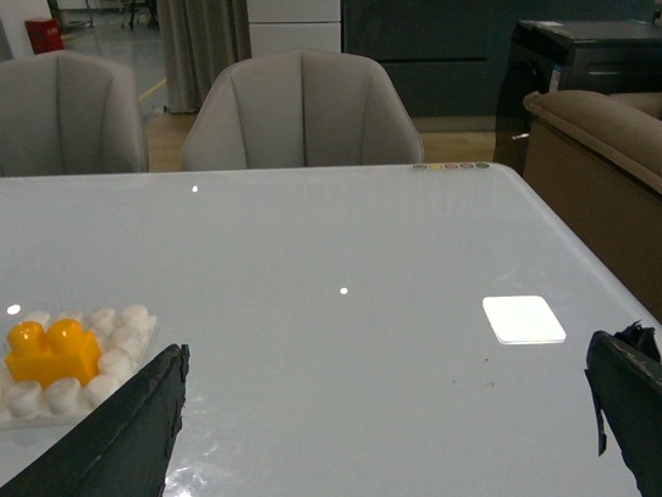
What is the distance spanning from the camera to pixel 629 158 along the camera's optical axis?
1.133 m

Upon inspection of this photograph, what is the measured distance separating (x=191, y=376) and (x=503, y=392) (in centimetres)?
28.8

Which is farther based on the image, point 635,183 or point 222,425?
point 635,183

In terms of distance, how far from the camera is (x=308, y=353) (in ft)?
1.589

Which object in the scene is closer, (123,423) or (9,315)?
(123,423)

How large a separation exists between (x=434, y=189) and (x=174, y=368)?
754mm

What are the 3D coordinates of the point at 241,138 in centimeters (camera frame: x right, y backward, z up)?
(-18.8, -101.0, 23.0)

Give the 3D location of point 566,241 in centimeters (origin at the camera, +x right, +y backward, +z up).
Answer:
(32.0, -66.2, 1.0)

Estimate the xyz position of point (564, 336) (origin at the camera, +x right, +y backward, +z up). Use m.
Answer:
(0.240, -0.501, -0.090)

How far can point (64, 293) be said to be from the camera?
57.8 cm

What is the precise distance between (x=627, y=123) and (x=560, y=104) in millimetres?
292

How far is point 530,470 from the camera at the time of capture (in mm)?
374

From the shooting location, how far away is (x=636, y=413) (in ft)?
0.282

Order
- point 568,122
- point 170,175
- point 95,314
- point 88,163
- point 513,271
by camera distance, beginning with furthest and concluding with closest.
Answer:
point 568,122 > point 88,163 > point 170,175 > point 513,271 > point 95,314

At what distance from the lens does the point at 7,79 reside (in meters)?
0.999

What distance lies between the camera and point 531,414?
417 millimetres

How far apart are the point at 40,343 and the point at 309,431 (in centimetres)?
24.1

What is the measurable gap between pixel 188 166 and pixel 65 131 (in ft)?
1.098

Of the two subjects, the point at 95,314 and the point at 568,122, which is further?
the point at 568,122

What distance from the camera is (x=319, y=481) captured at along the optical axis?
0.368m

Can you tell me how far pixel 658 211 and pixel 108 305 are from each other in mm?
1087

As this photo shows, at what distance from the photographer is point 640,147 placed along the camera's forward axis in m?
1.117

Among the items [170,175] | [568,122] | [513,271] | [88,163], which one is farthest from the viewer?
[568,122]
